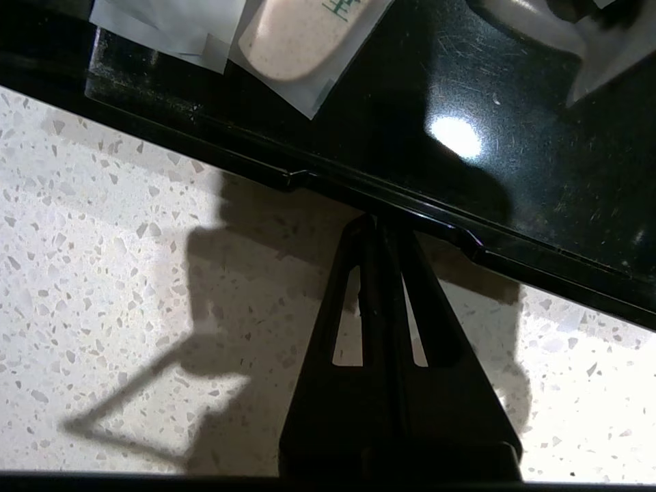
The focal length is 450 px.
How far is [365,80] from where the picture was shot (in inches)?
5.52

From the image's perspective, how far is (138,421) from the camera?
174 mm

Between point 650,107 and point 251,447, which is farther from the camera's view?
point 251,447

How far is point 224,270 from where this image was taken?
0.158m

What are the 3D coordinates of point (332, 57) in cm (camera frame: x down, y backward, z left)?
(-5.8, -13.8, -0.1)

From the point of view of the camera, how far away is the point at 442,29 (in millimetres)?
135

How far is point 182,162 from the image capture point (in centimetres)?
15.2

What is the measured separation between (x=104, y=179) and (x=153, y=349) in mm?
64

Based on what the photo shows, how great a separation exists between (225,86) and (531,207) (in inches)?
4.21

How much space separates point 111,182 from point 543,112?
145 mm

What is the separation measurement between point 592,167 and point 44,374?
212mm

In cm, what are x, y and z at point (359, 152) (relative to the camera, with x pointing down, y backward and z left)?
(-3.1, -14.6, -1.0)

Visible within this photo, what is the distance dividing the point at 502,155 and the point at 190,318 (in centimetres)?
12.1

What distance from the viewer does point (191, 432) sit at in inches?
6.80

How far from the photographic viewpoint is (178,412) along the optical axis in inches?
6.75

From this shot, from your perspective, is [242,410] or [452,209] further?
[242,410]

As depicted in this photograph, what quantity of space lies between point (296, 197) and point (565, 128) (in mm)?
88

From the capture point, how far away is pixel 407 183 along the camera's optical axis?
0.480 ft

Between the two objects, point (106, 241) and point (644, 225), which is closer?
point (644, 225)

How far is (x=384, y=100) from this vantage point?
0.463ft

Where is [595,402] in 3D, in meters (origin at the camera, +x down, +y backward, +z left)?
(0.055, -0.154, -0.095)
